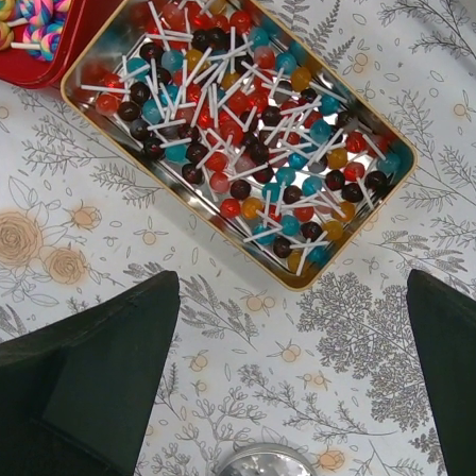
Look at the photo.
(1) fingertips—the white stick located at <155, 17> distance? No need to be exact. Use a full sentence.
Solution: The straight-line distance between the gripper tips and the white stick located at <155, 17> is 21 cm.
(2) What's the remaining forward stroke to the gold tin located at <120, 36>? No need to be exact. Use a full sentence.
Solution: Along the gripper's pointing direction, the gold tin located at <120, 36> lies ahead of the fingertips by 17 cm.
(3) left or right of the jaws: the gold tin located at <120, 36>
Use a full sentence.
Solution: To grasp the gold tin located at <120, 36>, the jaws have to slide left.
